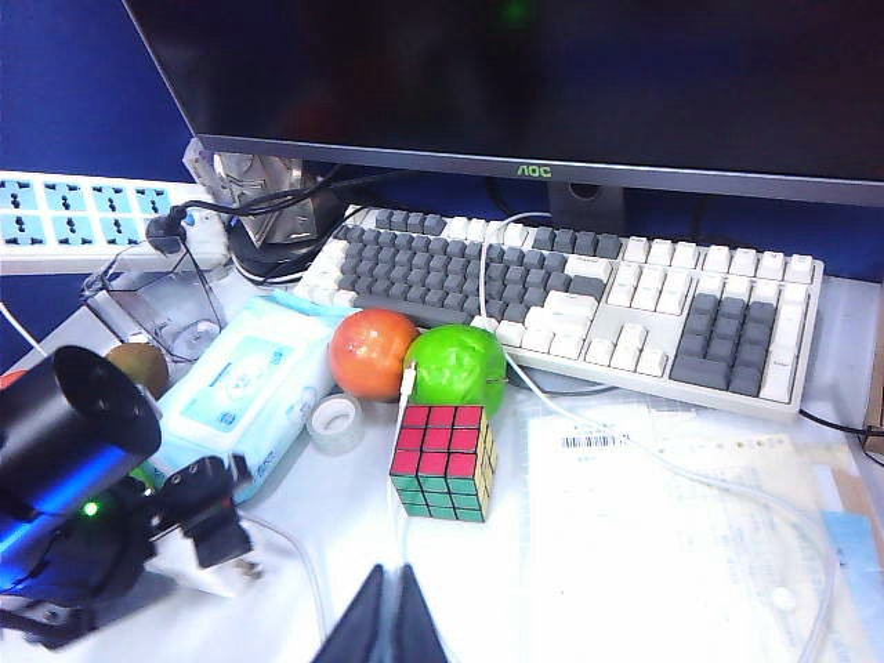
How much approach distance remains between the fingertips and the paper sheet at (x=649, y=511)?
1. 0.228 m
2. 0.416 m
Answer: 1
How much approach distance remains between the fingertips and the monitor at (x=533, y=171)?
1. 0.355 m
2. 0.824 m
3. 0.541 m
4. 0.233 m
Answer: 1
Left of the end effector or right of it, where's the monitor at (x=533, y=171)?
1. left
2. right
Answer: 2
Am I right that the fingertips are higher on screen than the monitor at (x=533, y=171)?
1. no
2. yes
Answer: 1
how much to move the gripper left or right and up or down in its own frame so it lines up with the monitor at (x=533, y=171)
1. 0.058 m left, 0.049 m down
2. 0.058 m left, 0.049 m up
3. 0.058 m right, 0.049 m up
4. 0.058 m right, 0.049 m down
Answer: 4
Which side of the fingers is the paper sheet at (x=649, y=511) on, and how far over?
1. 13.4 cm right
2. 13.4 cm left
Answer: 1
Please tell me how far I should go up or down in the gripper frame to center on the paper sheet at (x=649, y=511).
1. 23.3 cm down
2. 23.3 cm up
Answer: 1
